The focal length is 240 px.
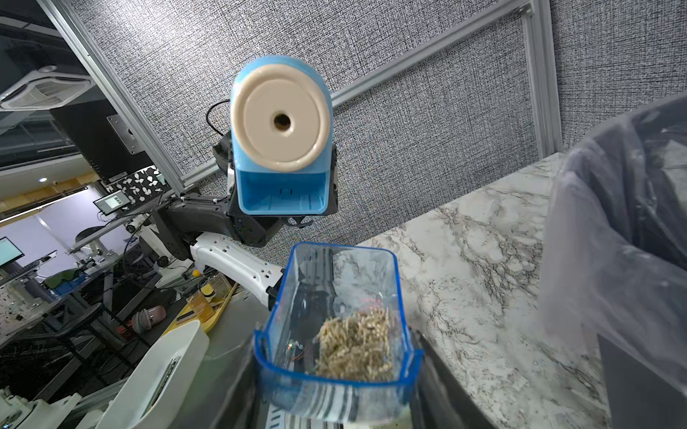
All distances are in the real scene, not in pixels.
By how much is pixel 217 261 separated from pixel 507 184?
75.2cm

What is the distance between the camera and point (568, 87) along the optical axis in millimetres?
658

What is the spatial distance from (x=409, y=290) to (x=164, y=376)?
0.67 meters

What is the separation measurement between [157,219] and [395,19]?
0.70 m

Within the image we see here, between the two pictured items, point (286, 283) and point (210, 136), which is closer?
point (286, 283)

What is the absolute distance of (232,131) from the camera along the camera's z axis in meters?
0.12

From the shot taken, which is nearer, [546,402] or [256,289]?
[546,402]

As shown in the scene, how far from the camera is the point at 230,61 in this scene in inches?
24.29

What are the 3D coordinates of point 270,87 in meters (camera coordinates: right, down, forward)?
(-0.035, -0.056, 0.113)

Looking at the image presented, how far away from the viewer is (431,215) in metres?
0.72

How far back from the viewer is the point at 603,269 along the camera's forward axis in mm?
161

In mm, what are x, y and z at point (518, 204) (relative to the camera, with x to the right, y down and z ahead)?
(424, -23, 602)

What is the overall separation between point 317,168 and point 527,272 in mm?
478

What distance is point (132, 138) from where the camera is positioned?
744 millimetres

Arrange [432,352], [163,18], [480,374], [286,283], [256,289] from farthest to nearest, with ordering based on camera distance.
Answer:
[163,18] → [256,289] → [480,374] → [286,283] → [432,352]

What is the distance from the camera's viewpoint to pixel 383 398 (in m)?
0.07

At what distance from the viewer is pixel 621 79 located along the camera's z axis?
1.784 feet

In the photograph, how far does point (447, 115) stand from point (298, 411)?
78.8 centimetres

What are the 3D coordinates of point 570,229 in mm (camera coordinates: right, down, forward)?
(155, 10, 172)

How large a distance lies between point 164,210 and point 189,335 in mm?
414

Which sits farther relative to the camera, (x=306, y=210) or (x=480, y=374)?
(x=480, y=374)

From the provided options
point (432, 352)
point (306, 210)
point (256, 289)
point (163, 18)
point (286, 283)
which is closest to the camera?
point (432, 352)

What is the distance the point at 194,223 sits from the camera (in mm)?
434
